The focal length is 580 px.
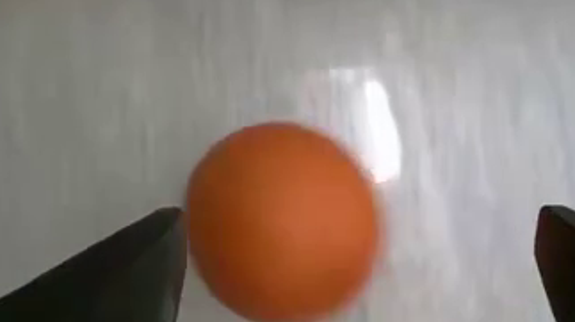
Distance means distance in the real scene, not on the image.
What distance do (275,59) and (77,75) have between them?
9.0cm

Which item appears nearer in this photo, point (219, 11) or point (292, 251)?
point (292, 251)

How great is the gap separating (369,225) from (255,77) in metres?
0.095

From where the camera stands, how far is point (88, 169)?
10.30 inches

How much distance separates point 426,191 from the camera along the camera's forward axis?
263 millimetres

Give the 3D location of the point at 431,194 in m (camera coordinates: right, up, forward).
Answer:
(0.066, -0.015, 0.263)

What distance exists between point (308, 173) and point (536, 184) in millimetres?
127

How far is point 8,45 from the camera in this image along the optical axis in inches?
10.37

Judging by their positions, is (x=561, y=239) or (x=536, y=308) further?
(x=536, y=308)

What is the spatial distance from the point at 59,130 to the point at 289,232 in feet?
0.429

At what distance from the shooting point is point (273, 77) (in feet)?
0.870

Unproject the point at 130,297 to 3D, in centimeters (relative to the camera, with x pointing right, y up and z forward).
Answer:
(-2.2, -1.9, 8.3)

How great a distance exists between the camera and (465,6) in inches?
10.55

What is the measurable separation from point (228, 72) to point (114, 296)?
0.642ft

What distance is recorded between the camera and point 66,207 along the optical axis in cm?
26.0

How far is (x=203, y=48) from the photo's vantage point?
0.265m

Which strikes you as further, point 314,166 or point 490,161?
point 490,161

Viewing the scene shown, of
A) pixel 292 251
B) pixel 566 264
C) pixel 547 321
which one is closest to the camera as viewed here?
pixel 566 264

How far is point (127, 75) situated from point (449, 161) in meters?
0.152

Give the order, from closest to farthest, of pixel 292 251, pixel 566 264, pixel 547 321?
pixel 566 264 → pixel 292 251 → pixel 547 321

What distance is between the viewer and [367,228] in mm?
206

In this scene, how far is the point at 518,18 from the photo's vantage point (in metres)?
0.268

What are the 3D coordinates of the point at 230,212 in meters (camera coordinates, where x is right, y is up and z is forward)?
(-0.019, -0.017, 0.194)
